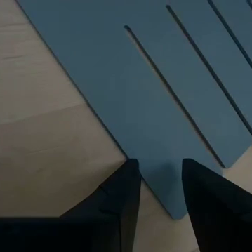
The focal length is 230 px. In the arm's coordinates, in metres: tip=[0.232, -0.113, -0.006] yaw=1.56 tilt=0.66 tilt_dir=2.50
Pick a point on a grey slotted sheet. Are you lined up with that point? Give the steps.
Grey slotted sheet: at (194, 91)
Where the gripper would land, going straight down: (155, 168)
Gap right in the image ≈ 0.025 m
Gap up in the image ≈ 0.042 m
Image right, in the arm's axes = (cos(yaw), sin(yaw)) = (cos(1.56), sin(1.56)) = (0.011, 1.000)
Image up, in the arm's axes = (-sin(yaw), cos(yaw)) = (-1.000, 0.011)
Move = gap right · image right + gap up · image up = 0.025 · (0.011, 1.000) + 0.042 · (-1.000, 0.011) = (-0.042, 0.025) m
Goal = tip + move = (0.232, -0.113) + (-0.042, 0.025) = (0.190, -0.088) m
Distance to move = √((-0.042)² + 0.025²) = 0.049 m
Lined up (within 0.02 m)? 0.049 ≥ 0.02, so no
